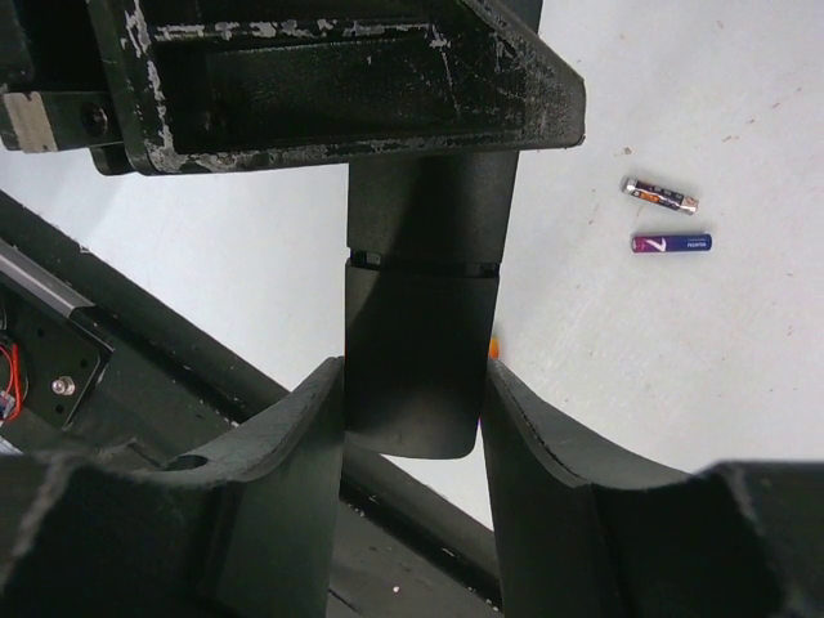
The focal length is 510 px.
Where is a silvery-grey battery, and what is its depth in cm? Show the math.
Location: (648, 192)
Opposite edges: (625, 183), (697, 208)
Apparent size = √((697 − 625)² + (208 − 183)²) = 76 px
Physical size ≈ 4.4 cm
Distance from the camera = focal length × physical size / apparent size = 510 × 4.4 / 76 = 29.5 cm
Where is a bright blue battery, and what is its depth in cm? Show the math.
Location: (697, 241)
Opposite edges: (632, 244), (711, 243)
Apparent size = √((711 − 632)² + (244 − 243)²) = 79 px
Physical size ≈ 4.5 cm
Distance from the camera = focal length × physical size / apparent size = 510 × 4.5 / 79 = 29.1 cm
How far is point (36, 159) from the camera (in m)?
0.356
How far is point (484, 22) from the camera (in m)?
0.092
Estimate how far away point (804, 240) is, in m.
0.296
